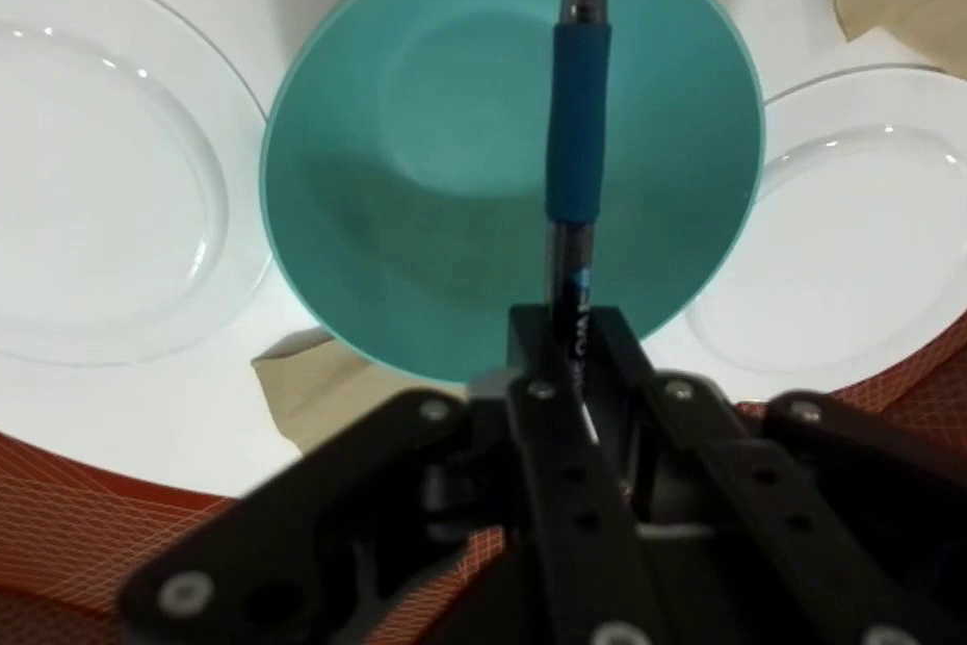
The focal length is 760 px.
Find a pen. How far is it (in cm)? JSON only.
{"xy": [582, 32], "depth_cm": 13.7}
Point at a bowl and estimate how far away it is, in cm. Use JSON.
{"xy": [402, 149], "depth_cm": 30.4}
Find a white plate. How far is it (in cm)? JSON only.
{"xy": [24, 121], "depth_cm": 28.6}
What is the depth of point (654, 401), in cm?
12.5
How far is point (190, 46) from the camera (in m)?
0.277
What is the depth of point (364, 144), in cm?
29.6
